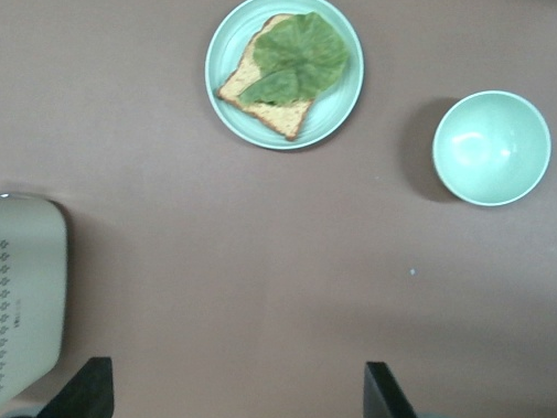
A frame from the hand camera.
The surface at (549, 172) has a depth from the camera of fifty-six centimetres.
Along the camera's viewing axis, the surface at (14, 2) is fifty-eight centimetres out.
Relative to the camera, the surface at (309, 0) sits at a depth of fifty-six centimetres.
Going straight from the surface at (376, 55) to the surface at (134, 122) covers thirty-four centimetres.
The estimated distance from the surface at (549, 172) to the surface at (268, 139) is thirty-seven centimetres.
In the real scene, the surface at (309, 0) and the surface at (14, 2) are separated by forty centimetres, point to point.
